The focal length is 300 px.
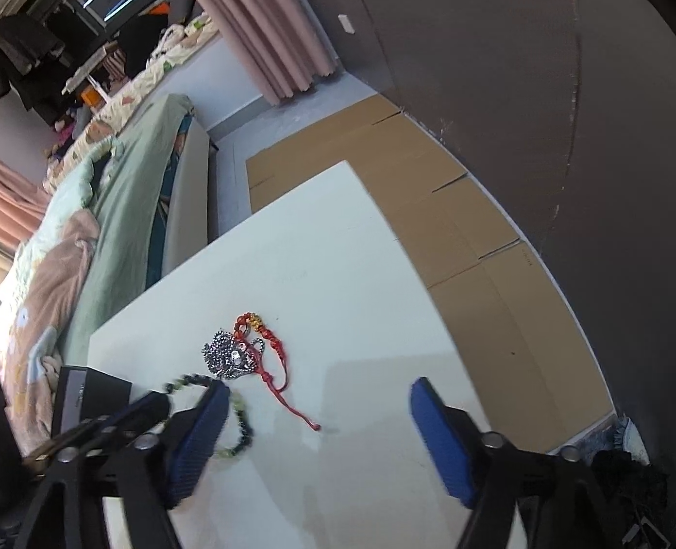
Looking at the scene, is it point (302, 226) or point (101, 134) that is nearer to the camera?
point (302, 226)

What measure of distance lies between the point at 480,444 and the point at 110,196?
37.51 inches

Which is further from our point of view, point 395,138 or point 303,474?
point 395,138

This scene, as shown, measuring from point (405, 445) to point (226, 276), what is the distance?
212 millimetres

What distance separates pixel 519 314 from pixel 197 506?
64.3 centimetres

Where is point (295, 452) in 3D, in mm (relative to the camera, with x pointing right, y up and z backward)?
(-26, -114, -166)

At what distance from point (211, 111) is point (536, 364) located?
183.3cm

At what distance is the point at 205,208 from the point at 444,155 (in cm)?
84.1

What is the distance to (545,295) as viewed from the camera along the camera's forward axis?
545 millimetres

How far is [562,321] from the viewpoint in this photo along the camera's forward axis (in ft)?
1.653

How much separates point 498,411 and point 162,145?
1.262 m

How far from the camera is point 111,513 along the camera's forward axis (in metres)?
0.178

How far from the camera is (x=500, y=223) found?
67.0cm

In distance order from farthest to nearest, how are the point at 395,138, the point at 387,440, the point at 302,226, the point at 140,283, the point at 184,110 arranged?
the point at 184,110
the point at 395,138
the point at 140,283
the point at 302,226
the point at 387,440

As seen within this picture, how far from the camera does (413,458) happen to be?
13.8 centimetres

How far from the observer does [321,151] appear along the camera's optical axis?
1092mm

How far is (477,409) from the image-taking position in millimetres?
137

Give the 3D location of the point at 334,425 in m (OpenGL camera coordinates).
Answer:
(-0.001, -0.092, -0.166)

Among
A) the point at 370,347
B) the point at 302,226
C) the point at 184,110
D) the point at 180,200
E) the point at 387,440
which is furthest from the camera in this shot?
the point at 184,110

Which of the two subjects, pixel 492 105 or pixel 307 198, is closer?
pixel 307 198

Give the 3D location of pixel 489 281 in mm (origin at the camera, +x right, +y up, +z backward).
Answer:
(343, -9, -615)

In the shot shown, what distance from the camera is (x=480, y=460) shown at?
2.49 inches

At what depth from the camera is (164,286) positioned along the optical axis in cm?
30.7
